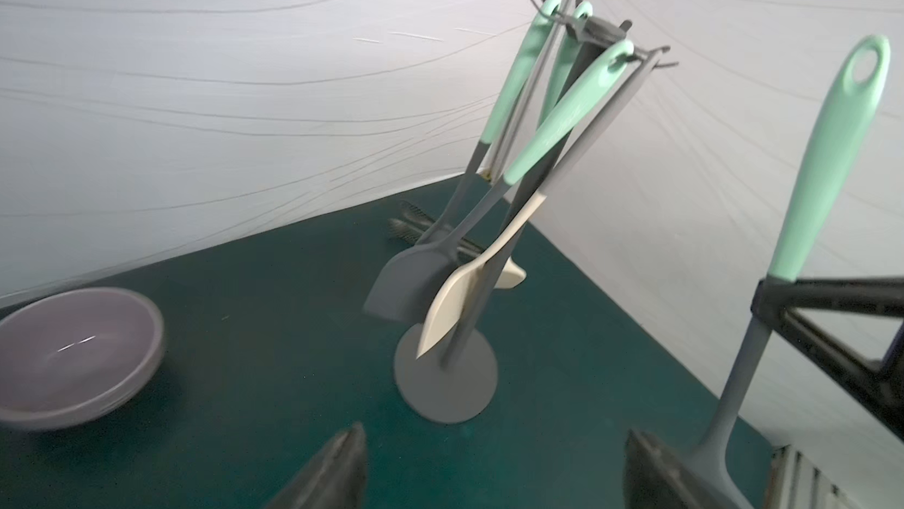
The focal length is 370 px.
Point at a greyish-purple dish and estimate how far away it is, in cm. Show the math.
Pixel: (70, 356)
Edges: (71, 291), (71, 425)
Size in the image = 425 − 291 = 134 px
Real size ≈ 11.3 cm
Depth = focal length × real size / size in the image = 370 × 11.3 / 134 = 31.2 cm
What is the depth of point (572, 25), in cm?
22.5
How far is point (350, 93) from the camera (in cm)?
47.9
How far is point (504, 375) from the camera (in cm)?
50.5
